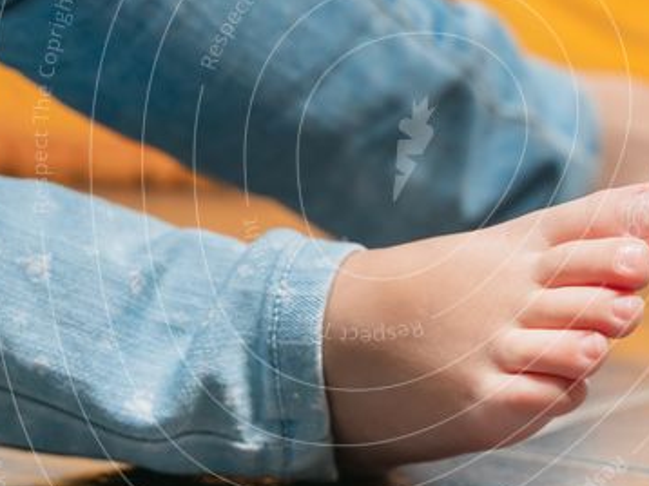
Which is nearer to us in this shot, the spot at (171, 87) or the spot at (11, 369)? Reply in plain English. Going with the spot at (11, 369).
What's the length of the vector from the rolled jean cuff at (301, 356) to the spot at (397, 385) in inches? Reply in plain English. Looks like 1 inch.
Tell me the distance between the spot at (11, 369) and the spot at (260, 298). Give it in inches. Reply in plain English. My estimate is 3 inches.
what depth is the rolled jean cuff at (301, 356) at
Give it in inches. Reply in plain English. 25 inches, roughly.
